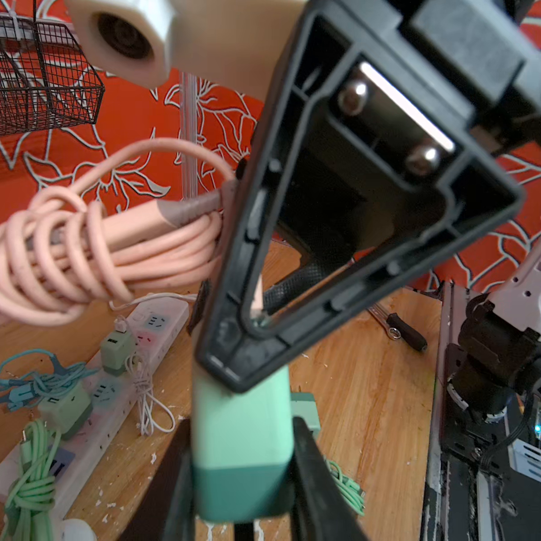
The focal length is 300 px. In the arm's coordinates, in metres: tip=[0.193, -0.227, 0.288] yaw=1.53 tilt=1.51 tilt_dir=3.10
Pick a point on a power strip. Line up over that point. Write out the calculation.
Power strip: at (103, 431)
Spot straight below the gripper: (240, 435)
Offset right in the image ≈ -0.142 m
Offset up in the image ≈ 0.152 m
Image right, in the arm's axes = (cos(yaw), sin(yaw)) = (cos(1.53), sin(1.53)) = (0.041, 0.999)
Image up, in the arm's axes = (-sin(yaw), cos(yaw)) = (-0.999, 0.041)
Move = offset right * image right + offset up * image up = -0.142 * (0.041, 0.999) + 0.152 * (-0.999, 0.041) = (-0.158, -0.136) m
Target = tip + move = (0.193, -0.227) + (-0.158, -0.136) = (0.035, -0.363) m
Distance to move = sqrt((-0.158)^2 + (-0.136)^2) = 0.208 m
Lined up before moving (within 0.02 m)? 0.208 >= 0.02, so no
